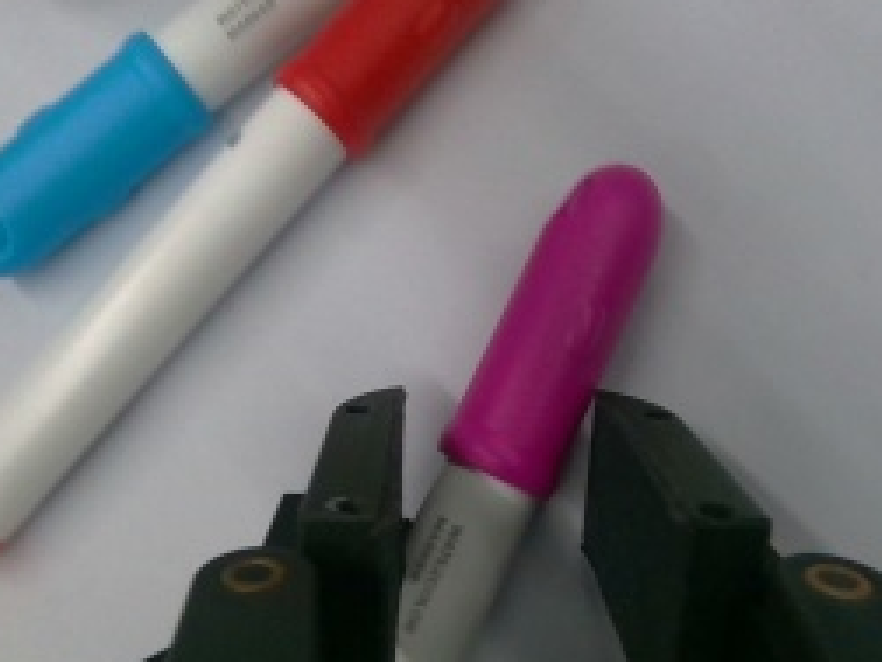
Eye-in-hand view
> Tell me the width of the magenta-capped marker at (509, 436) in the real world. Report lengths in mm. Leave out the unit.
16
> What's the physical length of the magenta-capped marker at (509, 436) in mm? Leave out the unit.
48
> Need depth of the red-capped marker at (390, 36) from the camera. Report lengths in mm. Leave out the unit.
113
